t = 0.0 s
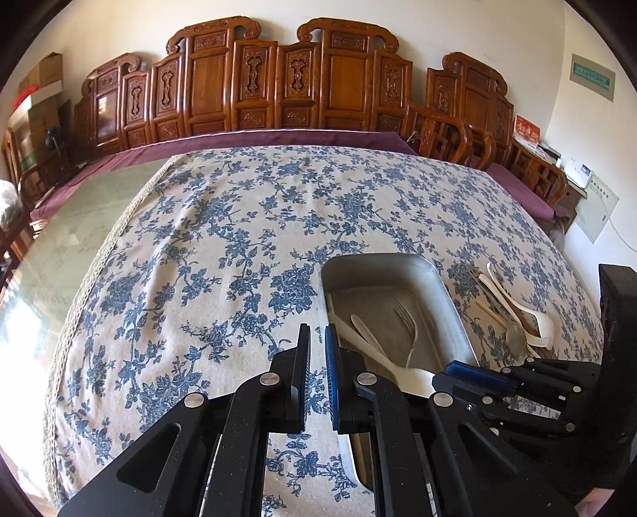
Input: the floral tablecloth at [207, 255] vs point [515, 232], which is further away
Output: Point [515, 232].
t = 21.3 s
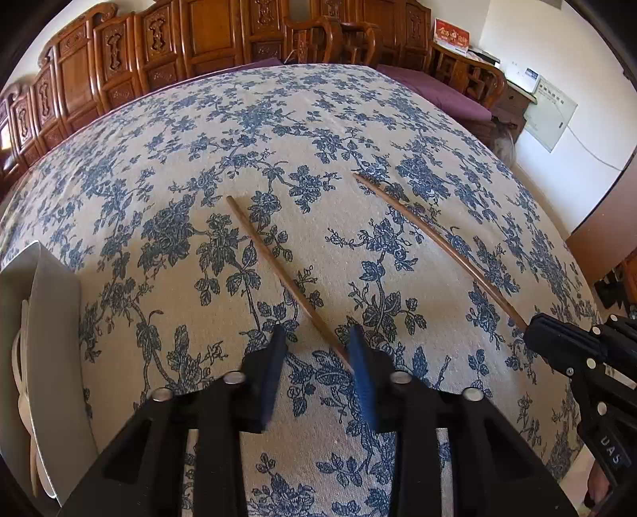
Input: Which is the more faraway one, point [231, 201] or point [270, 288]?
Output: Point [231, 201].
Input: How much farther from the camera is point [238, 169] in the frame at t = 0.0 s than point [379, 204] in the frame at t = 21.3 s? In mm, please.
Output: 281 millimeters.
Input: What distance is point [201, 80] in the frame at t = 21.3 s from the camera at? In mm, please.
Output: Roughly 358 millimeters.
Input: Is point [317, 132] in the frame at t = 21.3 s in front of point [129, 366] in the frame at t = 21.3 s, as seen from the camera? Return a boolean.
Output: False
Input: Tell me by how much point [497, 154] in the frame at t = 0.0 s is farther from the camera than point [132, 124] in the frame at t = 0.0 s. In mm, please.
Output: Roughly 250 millimeters.
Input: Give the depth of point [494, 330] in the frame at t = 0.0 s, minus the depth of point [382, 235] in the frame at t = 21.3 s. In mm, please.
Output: 77 millimeters.
